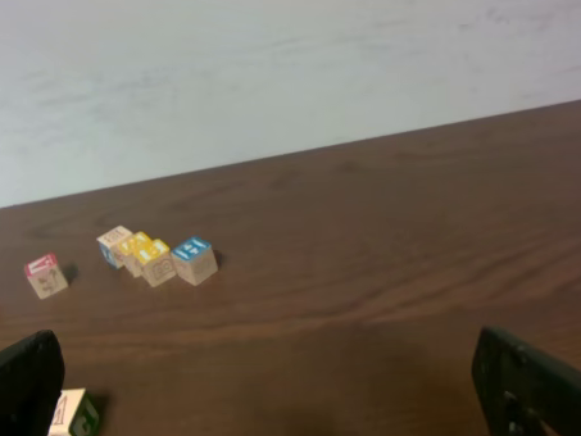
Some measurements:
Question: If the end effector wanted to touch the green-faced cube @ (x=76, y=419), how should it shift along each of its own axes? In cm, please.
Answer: 12 to the left, 16 down, 11 forward

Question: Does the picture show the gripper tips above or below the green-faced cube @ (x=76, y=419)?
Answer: above

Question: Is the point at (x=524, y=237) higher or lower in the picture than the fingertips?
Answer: higher

